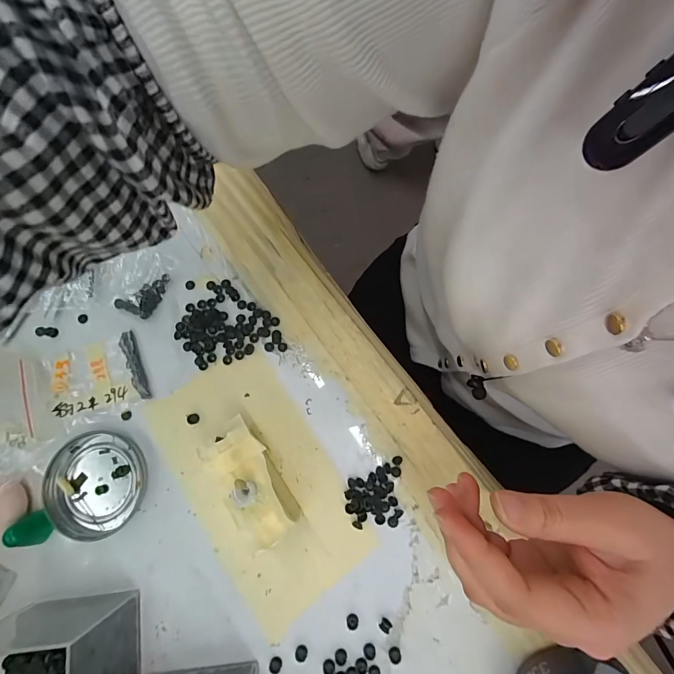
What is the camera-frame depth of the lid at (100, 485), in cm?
29.1
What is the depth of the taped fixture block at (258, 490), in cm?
27.3
